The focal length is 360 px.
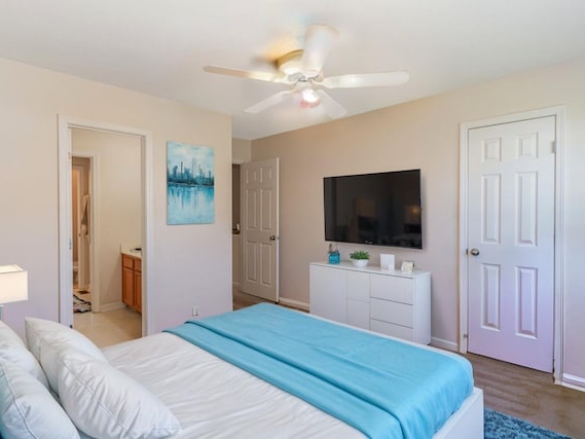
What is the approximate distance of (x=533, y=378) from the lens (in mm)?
2793

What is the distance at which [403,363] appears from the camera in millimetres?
1666

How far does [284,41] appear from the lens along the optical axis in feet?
7.69

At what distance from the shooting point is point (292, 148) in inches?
191

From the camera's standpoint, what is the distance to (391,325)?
3.39 metres

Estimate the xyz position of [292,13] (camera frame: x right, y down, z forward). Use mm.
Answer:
(0, -1148, 2014)

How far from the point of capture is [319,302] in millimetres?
3997

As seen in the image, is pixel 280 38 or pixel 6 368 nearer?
pixel 6 368

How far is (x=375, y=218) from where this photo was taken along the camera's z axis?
3.79m

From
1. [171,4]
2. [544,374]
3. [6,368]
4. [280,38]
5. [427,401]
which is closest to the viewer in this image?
[6,368]

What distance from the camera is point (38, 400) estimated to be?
0.99 m

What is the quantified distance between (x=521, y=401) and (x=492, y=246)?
47.6 inches

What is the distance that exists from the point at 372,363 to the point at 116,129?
290 cm

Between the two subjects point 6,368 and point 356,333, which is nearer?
point 6,368

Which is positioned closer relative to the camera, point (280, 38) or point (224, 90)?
point (280, 38)

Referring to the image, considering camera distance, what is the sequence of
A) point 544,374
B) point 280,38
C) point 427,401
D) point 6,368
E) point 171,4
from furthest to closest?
point 544,374 > point 280,38 > point 171,4 > point 427,401 > point 6,368

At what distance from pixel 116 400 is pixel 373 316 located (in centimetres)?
276

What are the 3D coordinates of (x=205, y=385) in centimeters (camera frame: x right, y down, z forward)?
(-37, 71, 154)

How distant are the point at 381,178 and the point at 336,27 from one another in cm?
187

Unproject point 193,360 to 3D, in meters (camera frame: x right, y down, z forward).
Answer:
(-0.48, 0.69, 1.77)

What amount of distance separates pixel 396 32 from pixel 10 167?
9.41 ft

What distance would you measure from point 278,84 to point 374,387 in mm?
2558

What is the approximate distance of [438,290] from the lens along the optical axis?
3.49 m
